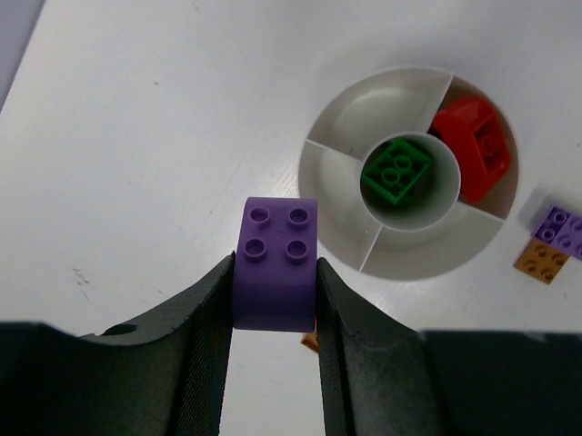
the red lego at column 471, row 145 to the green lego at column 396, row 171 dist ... 6 centimeters.
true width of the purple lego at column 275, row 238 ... 3 centimeters.
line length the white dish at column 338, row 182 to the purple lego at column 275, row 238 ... 19 centimeters.
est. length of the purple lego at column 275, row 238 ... 6 centimeters.
